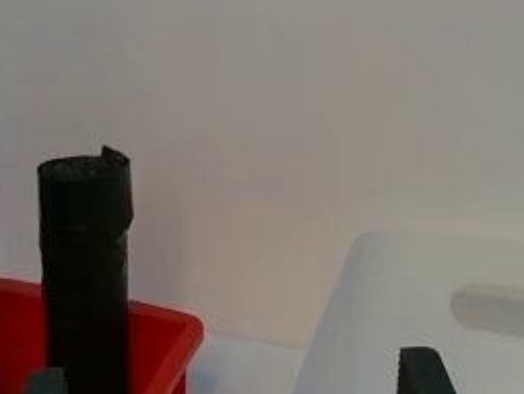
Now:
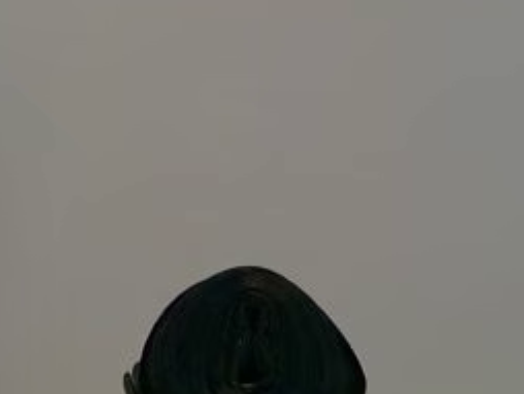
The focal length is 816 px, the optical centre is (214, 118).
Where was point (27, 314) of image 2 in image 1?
[178, 3]
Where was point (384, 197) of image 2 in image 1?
out of view
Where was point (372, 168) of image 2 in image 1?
out of view
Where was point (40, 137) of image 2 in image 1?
out of view
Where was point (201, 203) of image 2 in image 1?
out of view
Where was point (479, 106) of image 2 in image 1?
out of view
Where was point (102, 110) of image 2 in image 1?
out of view
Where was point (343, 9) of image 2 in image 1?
out of view
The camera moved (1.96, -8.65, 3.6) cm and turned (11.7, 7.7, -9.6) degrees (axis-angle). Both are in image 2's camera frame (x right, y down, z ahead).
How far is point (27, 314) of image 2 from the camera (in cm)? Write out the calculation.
Same point in image 1: (178, 3)
Lens distortion: small
Without the rotation = (178, 3) rotated by (-11.7, -7.7, 9.6) degrees = (74, 156)
Shift in y = 156 - 314 = -158 px
Pixels from centre = 156 - 118 = 38 px
Depth = (focal length · move down - pixels from centre · move ahead) / shift = (816 · (-8.65) - 38 · 3.6) / (-158) = (-7058.4 - 136.8) / (-158) = -7195.2 / (-158) = 45.5 cm
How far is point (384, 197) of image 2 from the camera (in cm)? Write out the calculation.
Same point in image 1: out of view, so can't triangulate
Depth by eye ≈ 40.4 cm
